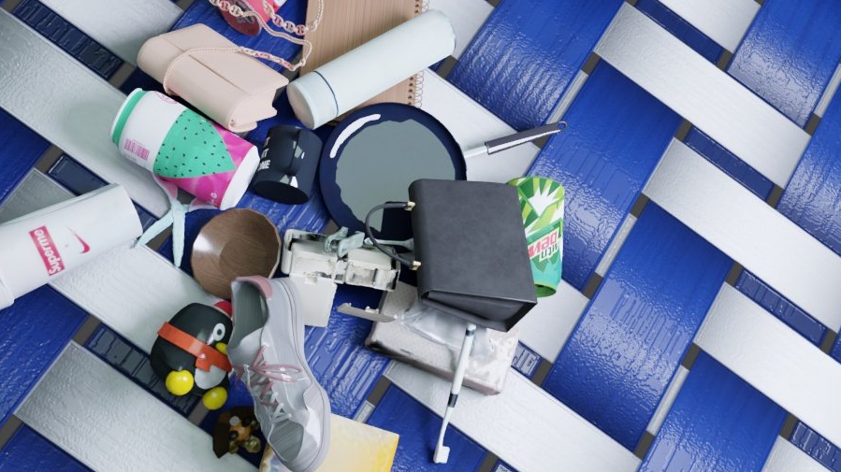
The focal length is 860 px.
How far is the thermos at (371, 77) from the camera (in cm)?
111.2
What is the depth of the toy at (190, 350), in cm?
99.4
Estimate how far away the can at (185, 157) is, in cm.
103.5
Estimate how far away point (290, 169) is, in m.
1.029
